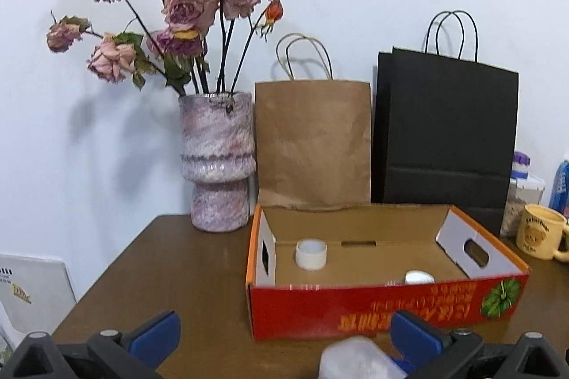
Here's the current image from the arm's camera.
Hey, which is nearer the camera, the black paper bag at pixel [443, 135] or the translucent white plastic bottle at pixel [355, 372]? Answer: translucent white plastic bottle
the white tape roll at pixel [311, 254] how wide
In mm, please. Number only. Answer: 45
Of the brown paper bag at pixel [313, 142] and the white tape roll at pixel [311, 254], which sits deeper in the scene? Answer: brown paper bag
